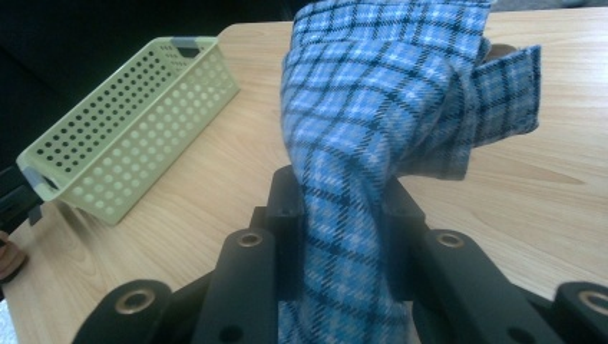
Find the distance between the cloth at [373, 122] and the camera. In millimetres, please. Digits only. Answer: 84
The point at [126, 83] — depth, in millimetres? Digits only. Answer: 546
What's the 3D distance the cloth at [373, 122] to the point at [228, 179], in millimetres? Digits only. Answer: 309
